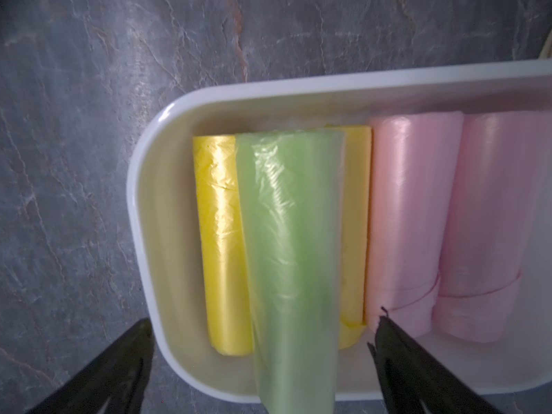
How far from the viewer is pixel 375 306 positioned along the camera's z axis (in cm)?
14.7

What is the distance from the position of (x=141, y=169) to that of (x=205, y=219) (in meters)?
0.04

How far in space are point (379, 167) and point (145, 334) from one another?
0.427ft

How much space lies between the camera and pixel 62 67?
0.14 meters

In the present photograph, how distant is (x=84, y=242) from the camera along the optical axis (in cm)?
17.7

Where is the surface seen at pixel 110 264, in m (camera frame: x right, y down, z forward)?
(-0.137, 0.044, 0.183)

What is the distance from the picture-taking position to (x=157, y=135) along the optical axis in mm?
96

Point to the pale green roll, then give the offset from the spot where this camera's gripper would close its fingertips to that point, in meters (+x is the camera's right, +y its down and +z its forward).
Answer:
[287, 250], offset (0.010, -0.032, -0.001)

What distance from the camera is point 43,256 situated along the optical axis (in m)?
0.18

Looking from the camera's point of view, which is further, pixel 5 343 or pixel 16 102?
pixel 5 343

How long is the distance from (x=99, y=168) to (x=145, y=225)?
0.300 feet

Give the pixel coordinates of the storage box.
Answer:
[360,81]

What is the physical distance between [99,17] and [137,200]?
12.4cm

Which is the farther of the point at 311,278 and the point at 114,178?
the point at 114,178

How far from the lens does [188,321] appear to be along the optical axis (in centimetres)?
14.2

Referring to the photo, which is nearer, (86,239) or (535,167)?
(535,167)

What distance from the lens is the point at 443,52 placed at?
15.3 cm

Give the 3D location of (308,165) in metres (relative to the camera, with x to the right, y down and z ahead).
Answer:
(0.012, -0.015, 0.088)

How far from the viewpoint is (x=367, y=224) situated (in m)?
0.14
